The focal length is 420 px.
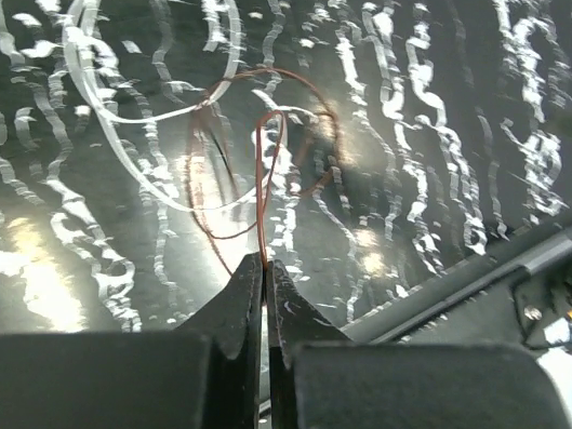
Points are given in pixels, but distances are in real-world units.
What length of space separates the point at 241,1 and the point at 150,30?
0.08m

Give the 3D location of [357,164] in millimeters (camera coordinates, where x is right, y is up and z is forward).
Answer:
(65, 46, 389)

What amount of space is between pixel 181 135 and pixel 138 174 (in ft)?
0.15

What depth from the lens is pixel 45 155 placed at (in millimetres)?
294

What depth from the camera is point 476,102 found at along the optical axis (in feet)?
1.42

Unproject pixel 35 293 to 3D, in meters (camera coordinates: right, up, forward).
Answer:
(-0.184, -0.058, 0.301)

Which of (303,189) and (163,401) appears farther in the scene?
(303,189)

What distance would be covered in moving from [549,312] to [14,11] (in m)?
0.60

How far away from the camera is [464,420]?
30 mm

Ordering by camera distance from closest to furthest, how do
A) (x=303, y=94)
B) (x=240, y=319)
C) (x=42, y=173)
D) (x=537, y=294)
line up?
(x=240, y=319)
(x=42, y=173)
(x=303, y=94)
(x=537, y=294)

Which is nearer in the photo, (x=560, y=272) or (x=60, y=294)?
(x=60, y=294)

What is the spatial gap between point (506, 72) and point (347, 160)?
0.686ft

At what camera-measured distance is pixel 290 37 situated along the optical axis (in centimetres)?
35.1

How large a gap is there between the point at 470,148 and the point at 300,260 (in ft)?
0.71

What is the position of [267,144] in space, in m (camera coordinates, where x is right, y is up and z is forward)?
(-0.016, 0.059, 0.354)

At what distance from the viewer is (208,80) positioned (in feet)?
1.08

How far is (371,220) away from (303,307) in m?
0.32

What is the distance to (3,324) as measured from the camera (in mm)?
296

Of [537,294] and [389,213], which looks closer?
[389,213]

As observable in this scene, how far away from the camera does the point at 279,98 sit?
354 mm

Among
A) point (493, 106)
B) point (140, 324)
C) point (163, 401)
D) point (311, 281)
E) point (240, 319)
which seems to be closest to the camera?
point (163, 401)

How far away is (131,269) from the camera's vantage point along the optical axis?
0.33 meters

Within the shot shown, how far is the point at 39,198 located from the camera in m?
0.30
